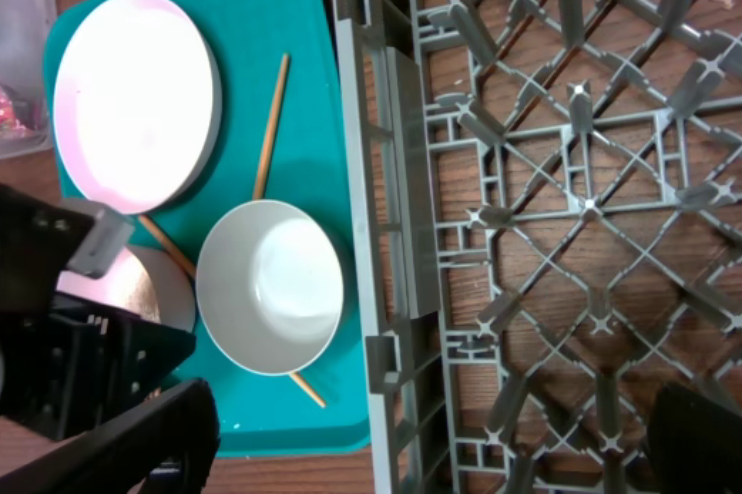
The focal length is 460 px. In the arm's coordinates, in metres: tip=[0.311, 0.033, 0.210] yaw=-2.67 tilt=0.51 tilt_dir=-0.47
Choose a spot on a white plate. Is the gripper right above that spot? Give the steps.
White plate: at (136, 103)
Going straight down, the gripper lands at: (534, 283)
Error right in the picture ~ -0.349 m
Error up in the picture ~ 0.145 m
Picture right, in the arm's axes = (cos(yaw), sin(yaw)) = (cos(-2.67), sin(-2.67)) = (-0.891, -0.454)
Picture up, in the arm's axes = (-sin(yaw), cos(yaw)) = (0.454, -0.891)
Move = error right * picture right + error up * picture up = -0.349 * (-0.891, -0.454) + 0.145 * (0.454, -0.891) = (0.377, 0.029) m
New position = tip + move = (0.311, 0.033) + (0.377, 0.029) = (0.688, 0.062) m
Distance to move = sqrt(0.377**2 + 0.029**2) = 0.378 m
Lined up (within 0.02 m)? 0.378 >= 0.02, so no
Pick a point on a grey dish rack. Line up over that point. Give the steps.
Grey dish rack: at (591, 208)
Going straight down, the gripper lands at: (534, 283)
Error right in the picture ~ 0.033 m
Error up in the picture ~ 0.047 m
Picture right, in the arm's axes = (cos(yaw), sin(yaw)) = (cos(-2.67), sin(-2.67)) = (-0.891, -0.454)
Picture up, in the arm's axes = (-sin(yaw), cos(yaw)) = (0.454, -0.891)
Move = error right * picture right + error up * picture up = 0.033 * (-0.891, -0.454) + 0.047 * (0.454, -0.891) = (-0.008, -0.057) m
New position = tip + move = (0.311, 0.033) + (-0.008, -0.057) = (0.303, -0.024) m
Distance to move = sqrt((-0.008)**2 + (-0.057)**2) = 0.058 m
Lined up before moving (within 0.02 m)? 0.058 >= 0.02, so no
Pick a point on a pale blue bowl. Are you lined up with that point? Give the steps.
Pale blue bowl: at (271, 289)
Going straight down, the gripper lands at: (534, 283)
Error right in the picture ~ -0.203 m
Error up in the picture ~ -0.014 m
Picture right, in the arm's axes = (cos(yaw), sin(yaw)) = (cos(-2.67), sin(-2.67)) = (-0.891, -0.454)
Picture up, in the arm's axes = (-sin(yaw), cos(yaw)) = (0.454, -0.891)
Move = error right * picture right + error up * picture up = -0.203 * (-0.891, -0.454) + (-0.014) * (0.454, -0.891) = (0.175, 0.105) m
New position = tip + move = (0.311, 0.033) + (0.175, 0.105) = (0.486, 0.138) m
Distance to move = sqrt(0.175**2 + 0.105**2) = 0.204 m
Lined up (within 0.02 m)? 0.204 >= 0.02, so no
